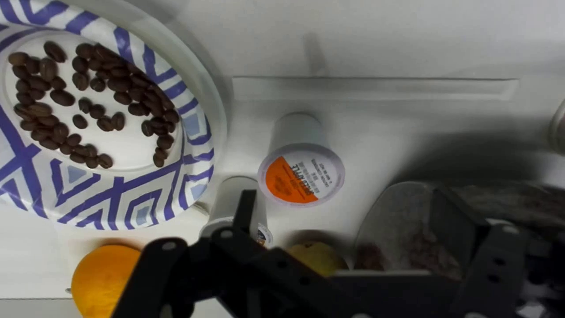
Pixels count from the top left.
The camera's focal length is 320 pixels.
Depth-wise, the spot at pixel (x=76, y=245) or the orange-and-white-lidded coffee pod at (x=301, y=175): which comes first?

The orange-and-white-lidded coffee pod at (x=301, y=175)

Q: distance between the spot at pixel (x=539, y=24) and the patterned plate at (x=198, y=133), in cm? Roughly is fine.

19 cm

Seen from the camera, which is farther off, the patterned plate at (x=198, y=133) or the spot at pixel (x=400, y=289)?

The patterned plate at (x=198, y=133)

